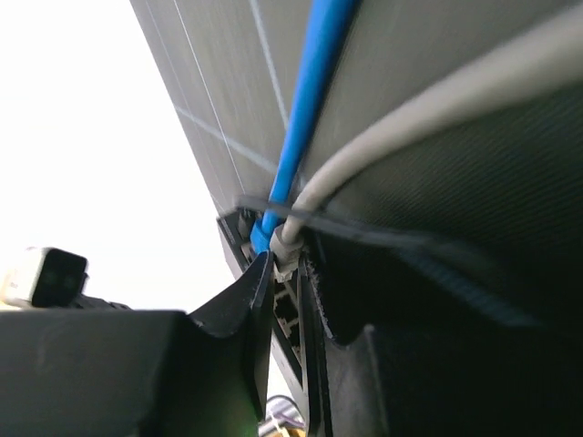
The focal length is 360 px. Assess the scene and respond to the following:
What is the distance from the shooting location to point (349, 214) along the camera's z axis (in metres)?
0.096

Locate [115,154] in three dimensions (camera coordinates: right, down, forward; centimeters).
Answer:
(-21.6, -7.8, 43.2)

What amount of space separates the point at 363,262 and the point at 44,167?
1.447 feet

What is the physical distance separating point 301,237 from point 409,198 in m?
0.066

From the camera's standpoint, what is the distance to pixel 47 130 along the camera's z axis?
1.301 feet

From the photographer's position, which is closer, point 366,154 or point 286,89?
point 366,154

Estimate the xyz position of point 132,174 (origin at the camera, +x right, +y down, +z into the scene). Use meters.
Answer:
(-0.202, -0.055, 0.448)

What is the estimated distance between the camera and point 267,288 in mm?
102

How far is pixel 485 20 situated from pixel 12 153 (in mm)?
488

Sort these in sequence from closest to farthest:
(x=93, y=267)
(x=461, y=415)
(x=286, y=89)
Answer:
(x=461, y=415) → (x=286, y=89) → (x=93, y=267)

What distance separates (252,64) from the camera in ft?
0.370

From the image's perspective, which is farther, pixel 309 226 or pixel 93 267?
pixel 93 267

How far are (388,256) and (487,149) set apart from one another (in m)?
0.043

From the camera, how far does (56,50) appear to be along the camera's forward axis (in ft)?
1.226

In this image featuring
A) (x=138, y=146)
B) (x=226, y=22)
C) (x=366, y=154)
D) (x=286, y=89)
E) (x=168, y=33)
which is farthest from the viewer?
(x=138, y=146)

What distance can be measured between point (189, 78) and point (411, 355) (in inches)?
9.28

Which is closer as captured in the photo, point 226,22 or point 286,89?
point 286,89

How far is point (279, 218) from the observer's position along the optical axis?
0.136m

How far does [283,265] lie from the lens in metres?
0.138

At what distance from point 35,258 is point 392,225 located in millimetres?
258

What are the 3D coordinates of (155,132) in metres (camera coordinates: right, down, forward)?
(-0.170, -0.106, 0.439)

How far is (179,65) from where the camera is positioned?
0.240m

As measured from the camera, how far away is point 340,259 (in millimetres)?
115
